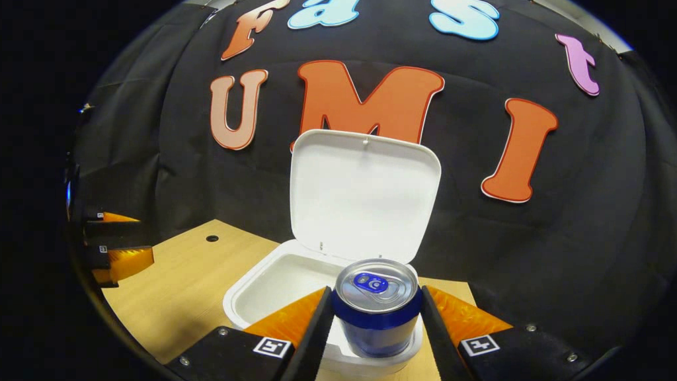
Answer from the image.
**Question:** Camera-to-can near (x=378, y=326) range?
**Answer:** around 99 millimetres

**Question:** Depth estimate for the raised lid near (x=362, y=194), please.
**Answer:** around 272 millimetres

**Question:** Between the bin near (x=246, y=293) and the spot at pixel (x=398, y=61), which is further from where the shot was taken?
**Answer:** the spot at pixel (x=398, y=61)

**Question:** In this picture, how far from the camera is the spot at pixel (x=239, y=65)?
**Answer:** around 518 millimetres

